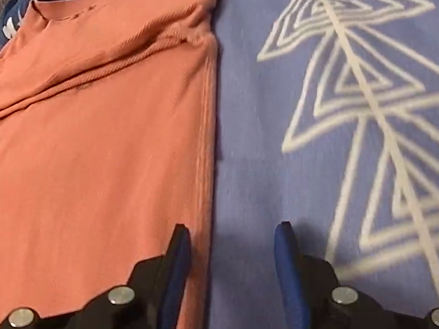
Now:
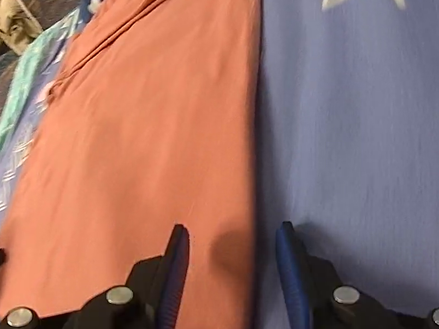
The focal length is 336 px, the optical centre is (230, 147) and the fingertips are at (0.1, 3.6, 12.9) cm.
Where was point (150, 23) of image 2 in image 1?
[55, 113]
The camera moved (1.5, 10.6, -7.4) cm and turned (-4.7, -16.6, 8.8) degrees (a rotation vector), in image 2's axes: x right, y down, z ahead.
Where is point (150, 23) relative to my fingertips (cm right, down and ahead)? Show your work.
Match in image 1: (55, 113)
Lens distortion: too large to triangulate
Depth: about 32.1 cm
Right of the camera: about -8.2 cm
Down from the camera: about -12.8 cm
From the fingertips = (right, down, depth) - fingertips = (-8.2, -12.8, 32.1) - (0.1, 3.6, 12.9) = (-8.3, -16.4, 19.2) cm
Is that point where the fingertips would close? no
